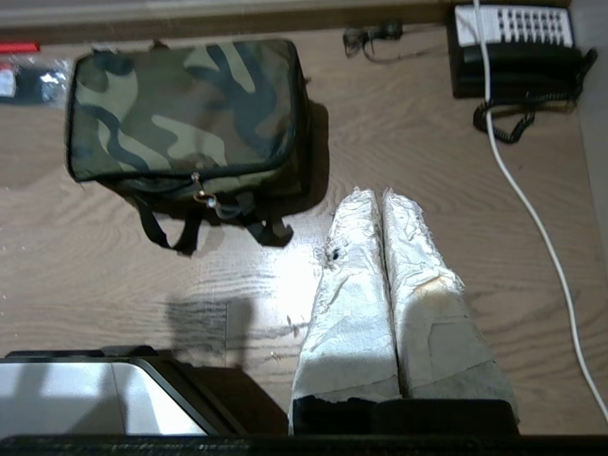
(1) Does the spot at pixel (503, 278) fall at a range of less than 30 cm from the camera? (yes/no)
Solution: no
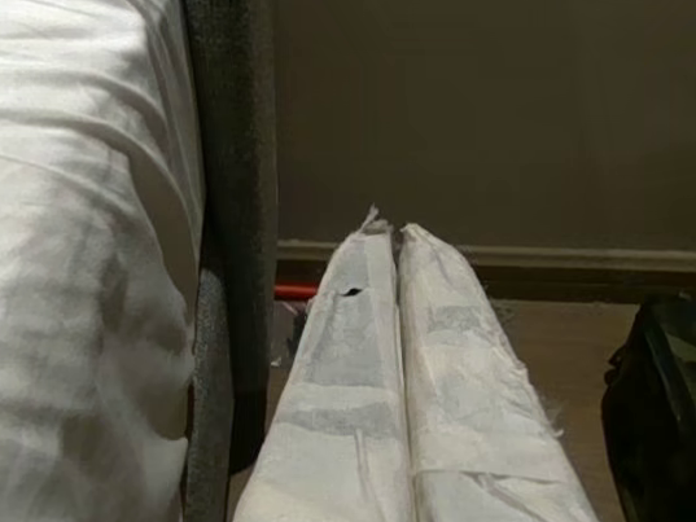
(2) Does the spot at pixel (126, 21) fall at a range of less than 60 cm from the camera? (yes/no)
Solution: yes
